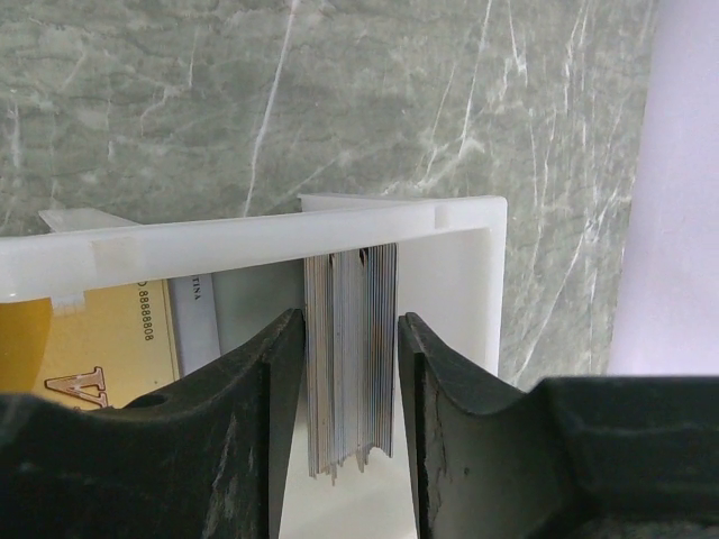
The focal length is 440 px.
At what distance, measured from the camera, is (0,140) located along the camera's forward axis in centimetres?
12.7

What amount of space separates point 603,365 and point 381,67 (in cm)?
37.9

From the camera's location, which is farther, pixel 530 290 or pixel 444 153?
pixel 530 290

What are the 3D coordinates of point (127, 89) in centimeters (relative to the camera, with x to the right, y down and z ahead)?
(-8.0, -5.9, 14.5)

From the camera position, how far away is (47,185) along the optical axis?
0.444 feet

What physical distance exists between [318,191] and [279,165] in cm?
2.2

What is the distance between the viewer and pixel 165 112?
6.03 inches

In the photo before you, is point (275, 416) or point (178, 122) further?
point (178, 122)

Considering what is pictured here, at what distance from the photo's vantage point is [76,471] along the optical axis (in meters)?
0.042

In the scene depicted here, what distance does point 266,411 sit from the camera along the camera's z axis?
0.108 m

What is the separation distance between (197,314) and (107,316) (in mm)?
32

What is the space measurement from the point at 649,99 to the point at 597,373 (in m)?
0.267

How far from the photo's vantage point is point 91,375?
143 millimetres

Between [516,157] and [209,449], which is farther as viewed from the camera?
[516,157]

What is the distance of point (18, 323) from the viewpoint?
129mm

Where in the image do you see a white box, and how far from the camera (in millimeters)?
[281, 236], 112 millimeters

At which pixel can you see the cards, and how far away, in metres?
(351,359), 0.158 metres

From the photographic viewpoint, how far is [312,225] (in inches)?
4.58

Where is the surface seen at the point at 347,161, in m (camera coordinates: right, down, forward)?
(-0.009, -0.049, 0.205)
